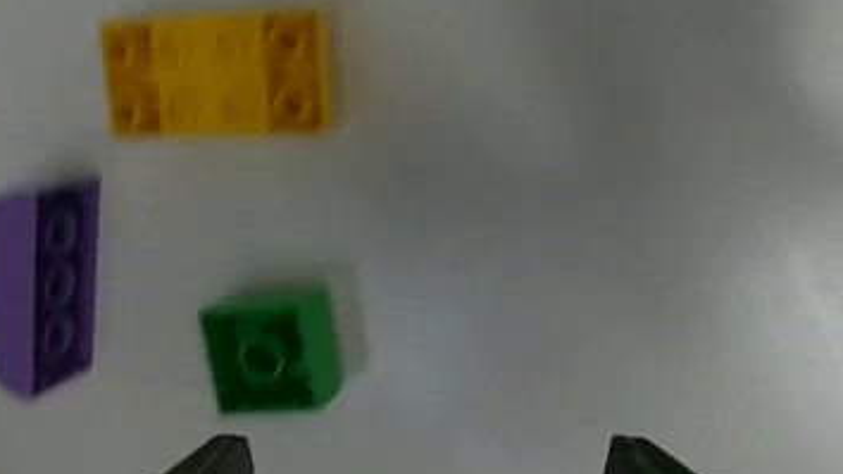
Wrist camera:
**Question:** A caption banner slides in from one edge of the photo. From which edge, top or bottom, must it come to cover the purple brick at pixel <36, 237> before the orange-yellow brick at pixel <217, 75>?
**Answer:** bottom

**Question:** Which way should the camera pan to bring the orange-yellow brick at pixel <217, 75> to the middle of the frame: left or right?
**Answer:** left

**Question:** A person facing the same way as the camera: which side of the orange-yellow brick at pixel <217, 75> is the purple brick at pixel <36, 237> on for them, left or right?
**Answer:** left

**Question:** If a waterline drawn on the image rose steadily from its bottom edge, which of the orange-yellow brick at pixel <217, 75> or the purple brick at pixel <36, 237> would it reach last?
**Answer:** the orange-yellow brick

